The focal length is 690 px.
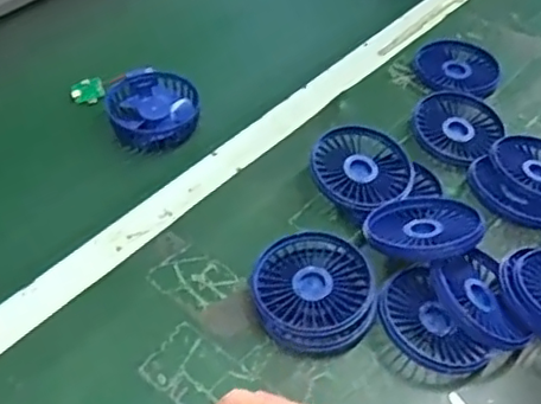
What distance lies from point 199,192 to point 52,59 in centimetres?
53.2

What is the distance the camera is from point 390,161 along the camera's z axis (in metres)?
0.596

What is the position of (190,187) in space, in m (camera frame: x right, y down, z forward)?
(-0.070, -0.012, 0.600)

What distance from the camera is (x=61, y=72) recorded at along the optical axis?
1.028 meters

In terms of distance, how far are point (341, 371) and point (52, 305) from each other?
219 millimetres

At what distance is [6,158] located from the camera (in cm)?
101.2

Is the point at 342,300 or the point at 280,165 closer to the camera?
the point at 342,300

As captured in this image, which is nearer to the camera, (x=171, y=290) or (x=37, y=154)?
(x=171, y=290)

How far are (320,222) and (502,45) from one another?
1.076ft

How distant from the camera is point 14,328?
0.496 m

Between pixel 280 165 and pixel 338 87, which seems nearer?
pixel 280 165

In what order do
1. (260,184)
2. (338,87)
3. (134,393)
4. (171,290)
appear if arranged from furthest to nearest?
(338,87)
(260,184)
(171,290)
(134,393)

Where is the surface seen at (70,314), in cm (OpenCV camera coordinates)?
(-14.6, 8.2, 50.2)

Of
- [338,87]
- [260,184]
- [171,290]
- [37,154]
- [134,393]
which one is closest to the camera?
[134,393]

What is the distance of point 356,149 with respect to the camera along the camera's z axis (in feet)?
1.940

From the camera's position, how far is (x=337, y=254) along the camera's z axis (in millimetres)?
526

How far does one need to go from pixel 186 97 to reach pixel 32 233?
49.9 cm

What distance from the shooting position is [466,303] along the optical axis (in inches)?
19.41

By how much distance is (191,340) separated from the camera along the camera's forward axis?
1.616 ft

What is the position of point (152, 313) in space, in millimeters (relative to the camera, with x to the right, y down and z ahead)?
(-87, 82, 506)

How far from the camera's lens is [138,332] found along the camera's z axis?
1.626 feet

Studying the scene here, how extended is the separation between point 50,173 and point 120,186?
10.9 cm

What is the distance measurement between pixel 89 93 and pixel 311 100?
22.4cm
